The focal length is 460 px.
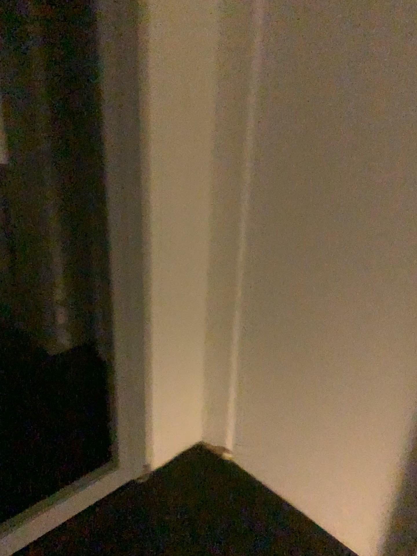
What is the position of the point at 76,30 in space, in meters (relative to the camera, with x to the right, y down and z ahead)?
(-0.57, -1.05, 2.02)

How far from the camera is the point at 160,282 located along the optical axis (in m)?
1.63

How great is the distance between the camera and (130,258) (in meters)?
1.51

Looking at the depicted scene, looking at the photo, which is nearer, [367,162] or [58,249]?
[367,162]

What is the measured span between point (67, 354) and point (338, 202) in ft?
6.10

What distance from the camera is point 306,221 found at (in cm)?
136

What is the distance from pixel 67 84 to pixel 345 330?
1.76m

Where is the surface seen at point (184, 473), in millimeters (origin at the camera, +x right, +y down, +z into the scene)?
(-92, 809, 1858)

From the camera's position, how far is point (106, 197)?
1.37 meters

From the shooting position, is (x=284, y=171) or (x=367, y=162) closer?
(x=367, y=162)

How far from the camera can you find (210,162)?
61.3 inches

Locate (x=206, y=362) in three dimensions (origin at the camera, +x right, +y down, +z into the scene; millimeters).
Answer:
(-5, 359, 1833)

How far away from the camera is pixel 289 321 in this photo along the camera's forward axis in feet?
4.92

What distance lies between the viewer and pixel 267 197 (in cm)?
144

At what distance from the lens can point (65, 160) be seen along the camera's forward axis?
7.69 ft

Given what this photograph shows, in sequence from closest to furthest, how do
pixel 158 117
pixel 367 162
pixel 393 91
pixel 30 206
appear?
pixel 393 91
pixel 367 162
pixel 158 117
pixel 30 206

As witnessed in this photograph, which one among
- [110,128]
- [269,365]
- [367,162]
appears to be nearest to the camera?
[367,162]

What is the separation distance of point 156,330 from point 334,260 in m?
0.71

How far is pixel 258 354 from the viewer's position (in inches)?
64.6

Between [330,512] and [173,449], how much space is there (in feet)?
2.22

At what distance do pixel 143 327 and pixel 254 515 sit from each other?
794mm

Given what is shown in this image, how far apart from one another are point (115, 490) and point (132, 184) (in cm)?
116

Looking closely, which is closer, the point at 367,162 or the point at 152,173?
the point at 367,162
